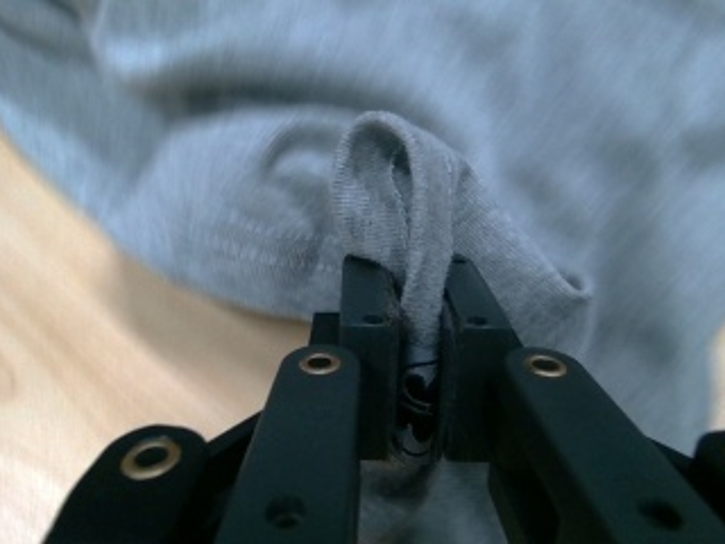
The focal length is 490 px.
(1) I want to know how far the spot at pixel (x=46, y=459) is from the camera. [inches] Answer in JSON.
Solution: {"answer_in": 4.4}
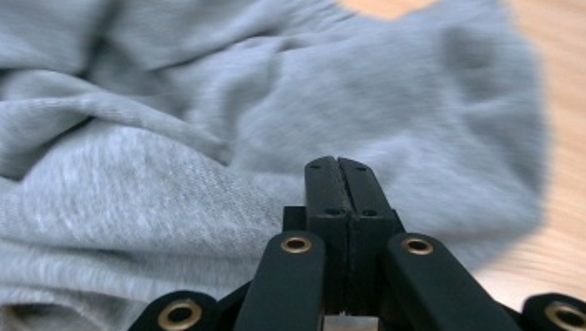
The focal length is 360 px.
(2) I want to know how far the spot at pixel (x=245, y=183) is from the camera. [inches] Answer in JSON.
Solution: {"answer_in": 5.3}
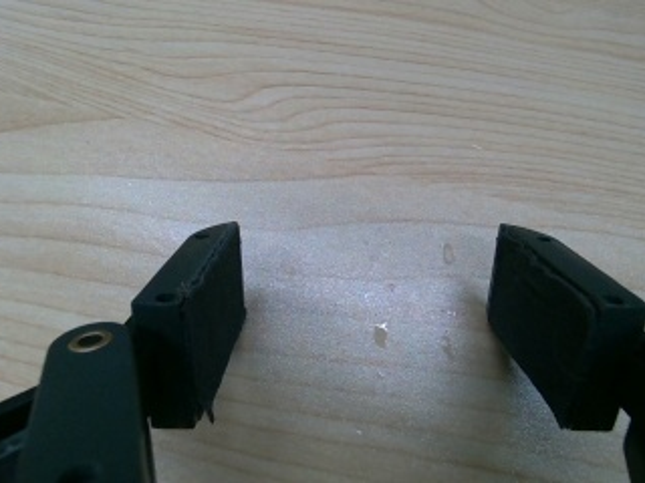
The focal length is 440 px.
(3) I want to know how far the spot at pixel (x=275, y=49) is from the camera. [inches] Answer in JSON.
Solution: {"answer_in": 6.0}
